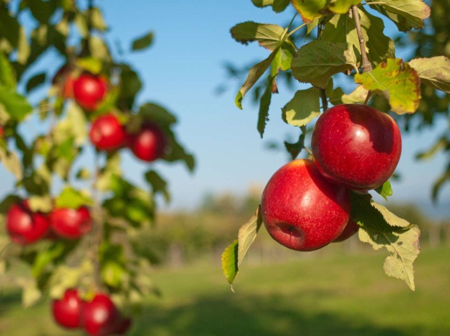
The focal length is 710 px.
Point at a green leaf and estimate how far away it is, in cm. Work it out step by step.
Position in the image: (387, 236)
Edge pixels: (353, 193), (414, 289)
Size in the image = √((414 - 353)² + (289 - 193)²) = 114 px
Physical size ≈ 9.7 cm
Distance = focal length · physical size / size in the image = 710 · 9.7 / 114 = 60.4 cm
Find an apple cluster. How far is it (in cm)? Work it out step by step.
Position in the image: (331, 177)
Edge pixels: (278, 241), (384, 113)
Size in the image = √((384 - 278)² + (241 - 113)²) = 166 px
Physical size ≈ 14.3 cm
Distance = focal length · physical size / size in the image = 710 · 14.3 / 166 = 61.2 cm
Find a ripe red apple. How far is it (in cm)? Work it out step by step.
Position in the image: (303, 207)
Edge pixels: (273, 174), (333, 240)
Size in the image = √((333 - 273)² + (240 - 174)²) = 89 px
Physical size ≈ 7.7 cm
Distance = focal length · physical size / size in the image = 710 · 7.7 / 89 = 61.4 cm
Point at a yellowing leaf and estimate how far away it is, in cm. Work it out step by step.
Position in the image: (394, 84)
Edge pixels: (357, 73), (419, 100)
Size in the image = √((419 - 357)² + (100 - 73)²) = 68 px
Physical size ≈ 4.9 cm
Distance = focal length · physical size / size in the image = 710 · 4.9 / 68 = 51.2 cm
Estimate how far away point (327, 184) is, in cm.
63.6
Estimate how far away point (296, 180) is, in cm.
62.4
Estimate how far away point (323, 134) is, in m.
0.585
